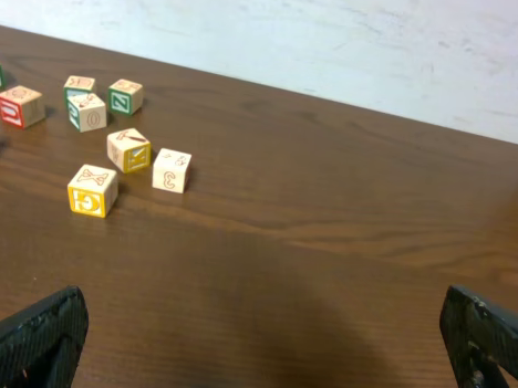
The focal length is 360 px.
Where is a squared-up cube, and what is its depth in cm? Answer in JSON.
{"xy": [92, 188], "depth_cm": 29.1}
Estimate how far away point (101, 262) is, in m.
0.274
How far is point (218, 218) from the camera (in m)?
0.338
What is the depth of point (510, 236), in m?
0.417
